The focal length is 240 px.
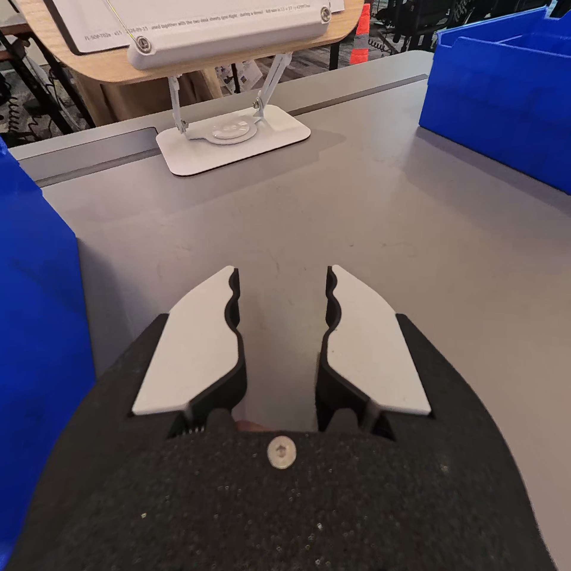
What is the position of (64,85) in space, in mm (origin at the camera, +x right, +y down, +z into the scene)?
(-1552, -1406, 1682)

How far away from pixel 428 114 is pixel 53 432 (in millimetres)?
516

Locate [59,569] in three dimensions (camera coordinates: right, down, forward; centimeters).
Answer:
(-3.4, 4.3, 3.6)

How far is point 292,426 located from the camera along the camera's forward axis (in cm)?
15.2

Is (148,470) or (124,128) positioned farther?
(124,128)

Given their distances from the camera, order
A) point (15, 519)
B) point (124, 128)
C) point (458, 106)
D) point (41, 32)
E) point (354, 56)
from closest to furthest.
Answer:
point (15, 519), point (41, 32), point (458, 106), point (124, 128), point (354, 56)

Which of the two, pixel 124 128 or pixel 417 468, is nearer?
pixel 417 468

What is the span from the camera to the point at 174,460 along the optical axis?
4.8 centimetres

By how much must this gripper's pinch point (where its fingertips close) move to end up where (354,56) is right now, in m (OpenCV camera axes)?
(0.405, -1.339, 1.267)

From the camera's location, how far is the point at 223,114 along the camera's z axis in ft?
1.441

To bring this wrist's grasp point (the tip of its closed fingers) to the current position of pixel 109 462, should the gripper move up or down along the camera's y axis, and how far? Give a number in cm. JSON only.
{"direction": "down", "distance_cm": 4.7}

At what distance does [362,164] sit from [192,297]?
0.314 meters

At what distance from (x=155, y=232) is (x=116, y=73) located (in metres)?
0.145

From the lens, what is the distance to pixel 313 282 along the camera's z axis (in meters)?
0.217

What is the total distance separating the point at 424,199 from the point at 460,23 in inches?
152.00

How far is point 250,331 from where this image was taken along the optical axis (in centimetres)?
19.2

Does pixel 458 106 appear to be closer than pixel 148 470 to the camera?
No

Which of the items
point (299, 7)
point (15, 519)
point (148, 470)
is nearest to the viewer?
point (148, 470)

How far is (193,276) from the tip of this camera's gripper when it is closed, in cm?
12.2

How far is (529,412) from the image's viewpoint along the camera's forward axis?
14.9cm

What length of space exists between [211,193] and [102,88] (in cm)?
129.8

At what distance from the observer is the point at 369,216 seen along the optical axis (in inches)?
10.34

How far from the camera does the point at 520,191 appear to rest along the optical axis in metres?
0.271

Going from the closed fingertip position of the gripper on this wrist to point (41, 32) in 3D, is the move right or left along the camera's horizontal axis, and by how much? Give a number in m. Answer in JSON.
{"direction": "left", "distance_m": 0.200}

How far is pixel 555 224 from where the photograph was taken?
238mm

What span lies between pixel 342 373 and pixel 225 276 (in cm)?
6.9

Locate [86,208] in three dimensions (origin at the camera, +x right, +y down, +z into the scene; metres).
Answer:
(-0.252, -0.098, 0.303)
